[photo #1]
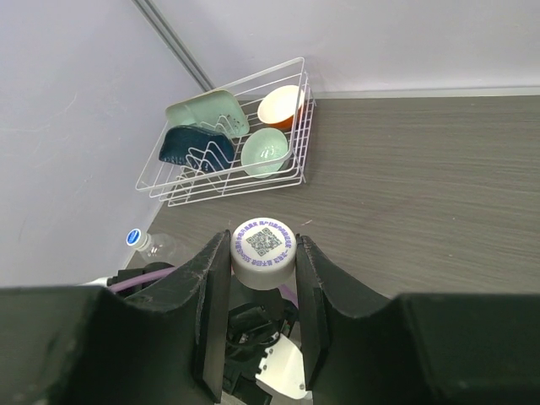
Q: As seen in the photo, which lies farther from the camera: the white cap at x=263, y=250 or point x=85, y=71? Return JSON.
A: {"estimate": "point x=85, y=71"}
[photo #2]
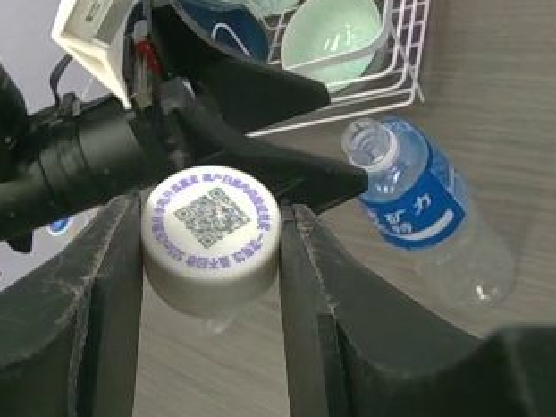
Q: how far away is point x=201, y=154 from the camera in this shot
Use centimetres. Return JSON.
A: {"estimate_cm": 33.9}
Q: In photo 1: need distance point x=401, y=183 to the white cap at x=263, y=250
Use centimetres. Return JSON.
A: {"estimate_cm": 52.8}
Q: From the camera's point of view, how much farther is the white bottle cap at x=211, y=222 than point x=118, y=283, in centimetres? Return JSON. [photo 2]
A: {"estimate_cm": 3.1}
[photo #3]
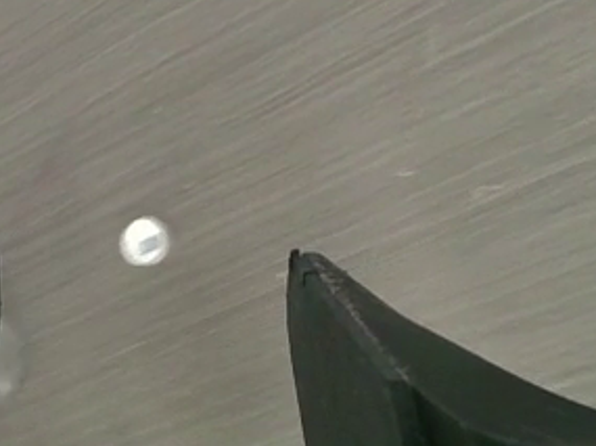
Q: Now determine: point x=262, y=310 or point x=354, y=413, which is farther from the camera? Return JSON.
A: {"estimate": "point x=262, y=310"}
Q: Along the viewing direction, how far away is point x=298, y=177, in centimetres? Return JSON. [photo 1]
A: {"estimate_cm": 68.3}
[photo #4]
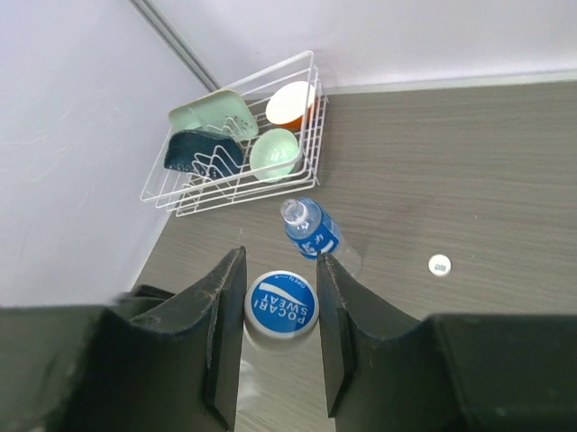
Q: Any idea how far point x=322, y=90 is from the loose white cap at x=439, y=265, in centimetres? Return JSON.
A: {"estimate_cm": 47.2}
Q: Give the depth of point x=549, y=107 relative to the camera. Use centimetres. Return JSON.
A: {"estimate_cm": 56.0}
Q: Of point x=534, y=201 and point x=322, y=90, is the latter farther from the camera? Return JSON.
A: {"estimate": true}
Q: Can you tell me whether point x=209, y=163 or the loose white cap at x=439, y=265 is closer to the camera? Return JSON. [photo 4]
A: {"estimate": "loose white cap at x=439, y=265"}
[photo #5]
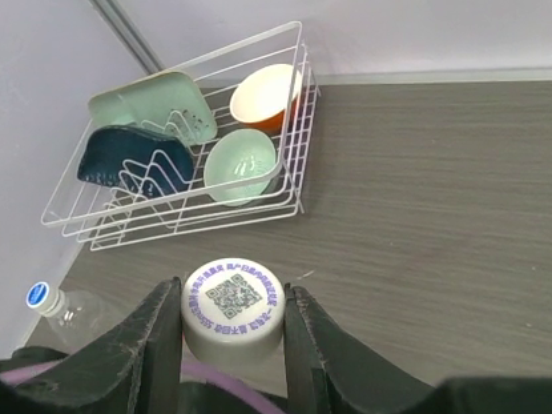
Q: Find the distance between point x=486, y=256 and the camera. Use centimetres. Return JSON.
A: {"estimate_cm": 58.1}
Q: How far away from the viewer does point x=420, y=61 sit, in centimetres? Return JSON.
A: {"estimate_cm": 78.7}
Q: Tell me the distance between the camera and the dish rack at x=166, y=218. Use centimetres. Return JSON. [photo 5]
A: {"estimate_cm": 81.9}
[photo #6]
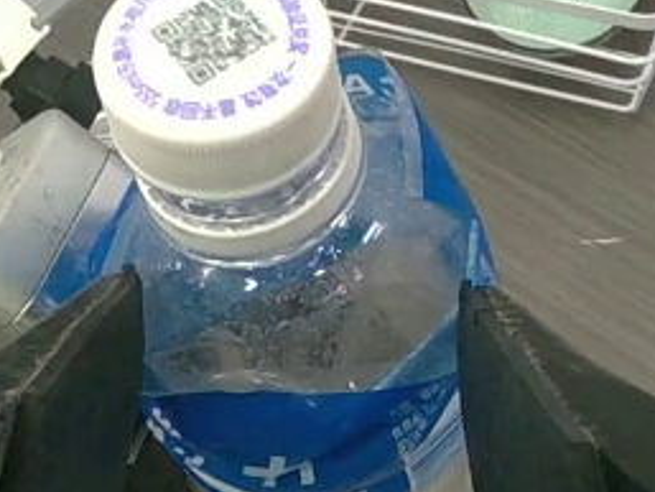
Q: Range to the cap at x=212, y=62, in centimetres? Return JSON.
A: {"estimate_cm": 11.4}
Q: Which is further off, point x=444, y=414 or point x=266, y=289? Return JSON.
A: {"estimate": "point x=444, y=414"}
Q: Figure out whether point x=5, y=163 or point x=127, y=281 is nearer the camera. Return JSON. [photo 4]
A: {"estimate": "point x=5, y=163"}
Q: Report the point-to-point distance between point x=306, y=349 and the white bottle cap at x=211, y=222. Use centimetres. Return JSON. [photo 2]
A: {"estimate_cm": 3.7}
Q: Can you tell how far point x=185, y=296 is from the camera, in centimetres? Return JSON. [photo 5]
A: {"estimate_cm": 13.9}
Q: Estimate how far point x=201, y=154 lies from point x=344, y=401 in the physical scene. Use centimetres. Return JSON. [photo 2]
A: {"estimate_cm": 26.4}
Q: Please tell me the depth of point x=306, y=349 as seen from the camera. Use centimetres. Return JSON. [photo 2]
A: {"estimate_cm": 11.3}
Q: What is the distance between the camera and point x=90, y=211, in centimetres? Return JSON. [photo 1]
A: {"estimate_cm": 79.7}
